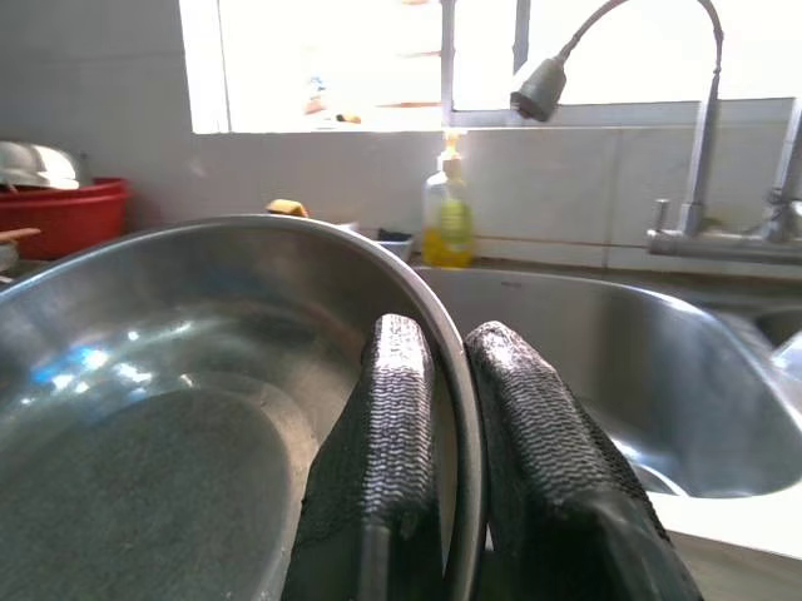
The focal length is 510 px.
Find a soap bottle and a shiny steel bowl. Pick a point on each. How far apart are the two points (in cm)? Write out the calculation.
Soap bottle: pixel (446, 244), depth: about 72.5 cm
Shiny steel bowl: pixel (29, 165), depth: about 79.7 cm
Gap across the image: about 66.3 cm
Depth gap = 79.7 - 72.5 = 7.2 cm
Distance = sqrt(gap across the image^2 + depth gap^2) = sqrt(66.3^2 + 7.2^2) = 66.7 cm
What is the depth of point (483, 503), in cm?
7.3
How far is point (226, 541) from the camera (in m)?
0.13
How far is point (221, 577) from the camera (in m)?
0.12
